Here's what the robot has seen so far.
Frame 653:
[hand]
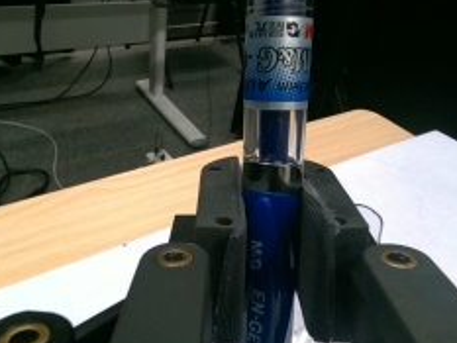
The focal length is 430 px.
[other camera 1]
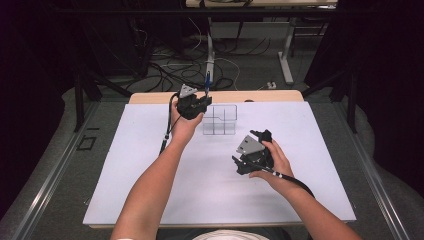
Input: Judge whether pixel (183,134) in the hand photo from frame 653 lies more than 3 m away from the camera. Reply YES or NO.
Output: NO
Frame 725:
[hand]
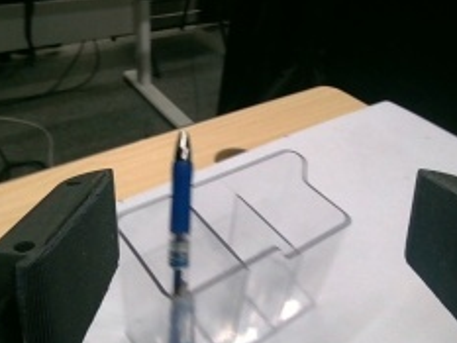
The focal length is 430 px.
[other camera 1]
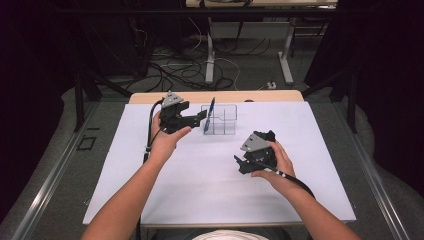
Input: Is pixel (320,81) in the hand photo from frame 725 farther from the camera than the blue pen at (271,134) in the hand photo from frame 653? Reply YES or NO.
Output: YES
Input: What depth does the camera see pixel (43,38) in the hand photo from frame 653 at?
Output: 1.38 m
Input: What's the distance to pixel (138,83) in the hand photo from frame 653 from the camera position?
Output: 1.83 m
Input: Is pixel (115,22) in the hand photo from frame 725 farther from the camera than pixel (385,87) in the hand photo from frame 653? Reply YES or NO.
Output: YES
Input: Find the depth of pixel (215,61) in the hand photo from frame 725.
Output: 2.13 m
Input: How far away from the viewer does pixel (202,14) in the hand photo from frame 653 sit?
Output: 2.18 m
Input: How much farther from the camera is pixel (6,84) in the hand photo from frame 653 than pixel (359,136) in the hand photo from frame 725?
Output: 1.23 m
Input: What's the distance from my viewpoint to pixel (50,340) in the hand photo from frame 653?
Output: 0.06 m
